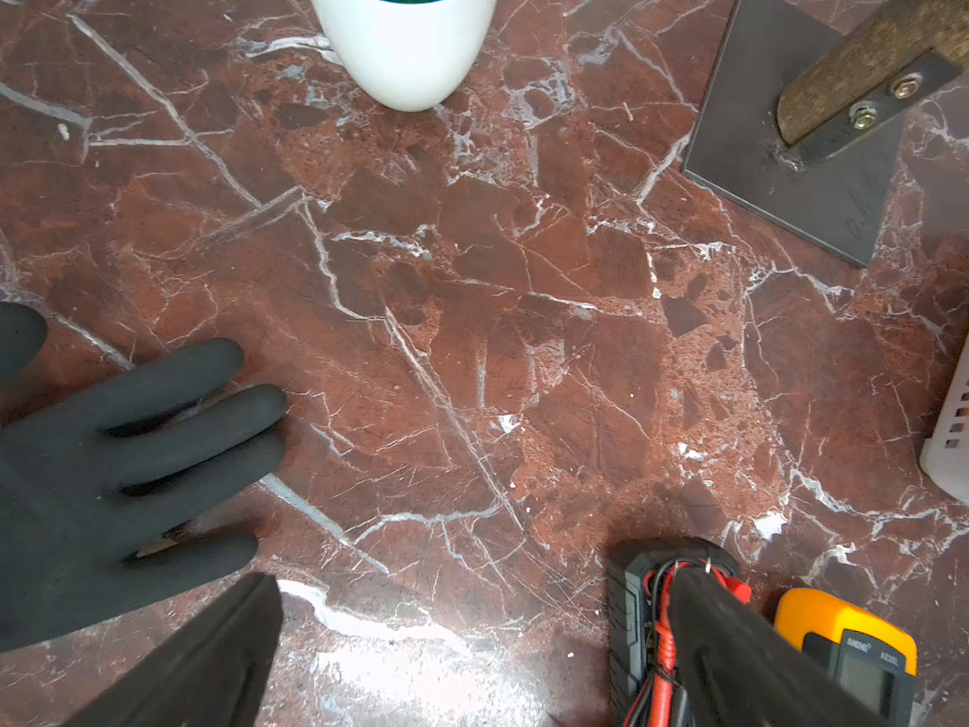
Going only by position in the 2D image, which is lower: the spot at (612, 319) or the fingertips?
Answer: the fingertips
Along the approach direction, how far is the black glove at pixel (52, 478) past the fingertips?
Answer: 2.8 inches
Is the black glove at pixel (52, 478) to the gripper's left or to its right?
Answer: left
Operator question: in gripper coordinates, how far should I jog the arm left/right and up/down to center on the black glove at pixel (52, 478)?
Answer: left by 7.0 inches / down by 1.2 inches
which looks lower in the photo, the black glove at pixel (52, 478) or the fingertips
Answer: the fingertips
